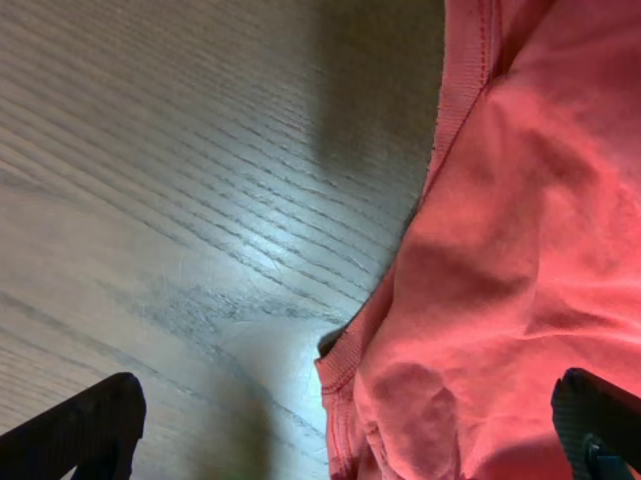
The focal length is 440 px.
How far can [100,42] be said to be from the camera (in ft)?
0.577

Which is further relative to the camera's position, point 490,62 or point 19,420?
point 19,420

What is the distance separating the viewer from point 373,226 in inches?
7.35

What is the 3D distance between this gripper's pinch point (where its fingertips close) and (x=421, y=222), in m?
0.101

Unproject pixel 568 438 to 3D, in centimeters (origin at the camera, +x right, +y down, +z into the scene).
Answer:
(5.1, 4.1, 8.6)

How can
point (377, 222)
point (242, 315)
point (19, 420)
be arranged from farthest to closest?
point (19, 420)
point (242, 315)
point (377, 222)

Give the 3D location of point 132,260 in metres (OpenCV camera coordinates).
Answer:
(-0.087, 0.010, 0.207)

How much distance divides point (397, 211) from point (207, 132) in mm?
85

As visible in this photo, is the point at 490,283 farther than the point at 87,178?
No

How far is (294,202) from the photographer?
18.7cm

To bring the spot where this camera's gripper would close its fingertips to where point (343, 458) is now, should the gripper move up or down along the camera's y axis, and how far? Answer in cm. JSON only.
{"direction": "down", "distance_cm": 8.3}

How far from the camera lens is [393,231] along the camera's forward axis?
0.611 feet

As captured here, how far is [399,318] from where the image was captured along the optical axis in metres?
0.190

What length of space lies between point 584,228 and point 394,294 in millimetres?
81

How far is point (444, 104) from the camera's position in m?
0.166

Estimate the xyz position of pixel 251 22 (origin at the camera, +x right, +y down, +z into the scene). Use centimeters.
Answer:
(-2.6, -8.3, 16.6)

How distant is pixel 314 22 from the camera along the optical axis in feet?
0.535

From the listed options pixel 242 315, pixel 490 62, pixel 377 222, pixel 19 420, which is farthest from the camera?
pixel 19 420

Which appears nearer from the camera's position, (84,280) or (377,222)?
(377,222)

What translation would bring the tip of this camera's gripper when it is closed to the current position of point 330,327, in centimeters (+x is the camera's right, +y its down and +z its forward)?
(0.0, 0.8, 11.1)

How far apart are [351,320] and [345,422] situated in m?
0.059

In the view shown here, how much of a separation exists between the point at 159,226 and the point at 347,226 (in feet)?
0.278

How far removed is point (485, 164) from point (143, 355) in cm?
18.7

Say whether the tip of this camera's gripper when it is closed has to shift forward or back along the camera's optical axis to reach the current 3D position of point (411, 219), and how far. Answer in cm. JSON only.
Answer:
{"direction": "forward", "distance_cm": 8.9}

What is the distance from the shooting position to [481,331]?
17.7 cm

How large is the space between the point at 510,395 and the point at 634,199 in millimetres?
98

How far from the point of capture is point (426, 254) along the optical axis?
182mm
